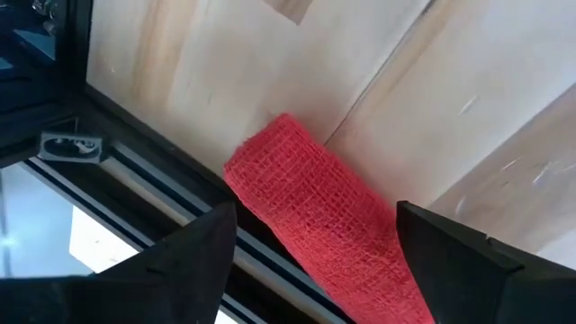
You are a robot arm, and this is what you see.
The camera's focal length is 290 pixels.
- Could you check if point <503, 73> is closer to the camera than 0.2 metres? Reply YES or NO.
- YES
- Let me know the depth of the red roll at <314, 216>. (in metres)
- 0.106 metres
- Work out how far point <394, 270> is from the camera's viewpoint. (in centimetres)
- 10.9 centimetres
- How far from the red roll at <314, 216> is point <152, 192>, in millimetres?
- 96 millimetres
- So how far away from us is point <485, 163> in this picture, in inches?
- 4.4 inches
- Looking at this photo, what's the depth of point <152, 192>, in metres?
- 0.155 metres
